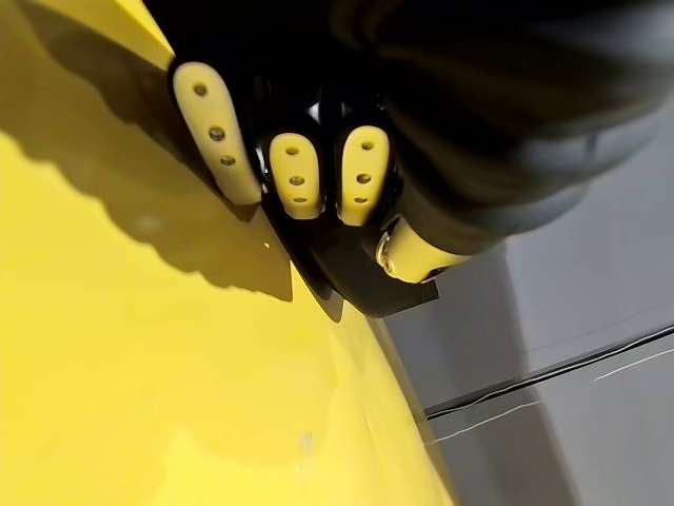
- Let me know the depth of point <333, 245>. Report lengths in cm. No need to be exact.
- 13 cm.
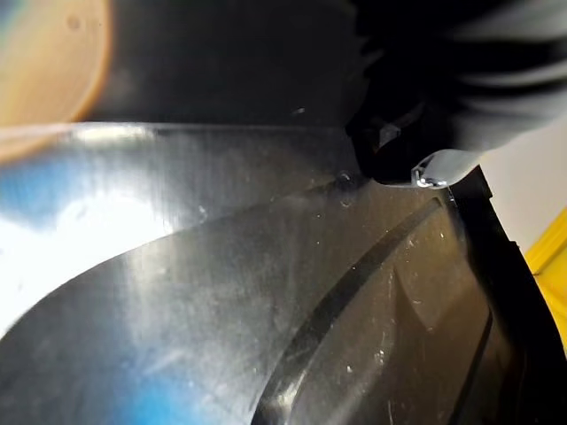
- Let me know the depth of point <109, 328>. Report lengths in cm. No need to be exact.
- 5 cm.
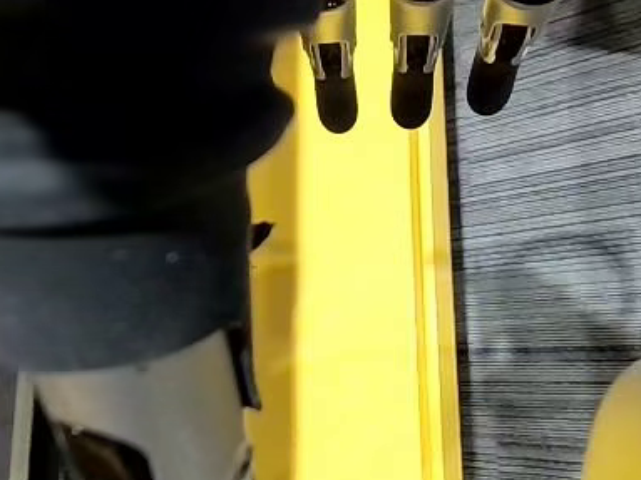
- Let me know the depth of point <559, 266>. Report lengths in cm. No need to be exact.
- 57 cm.
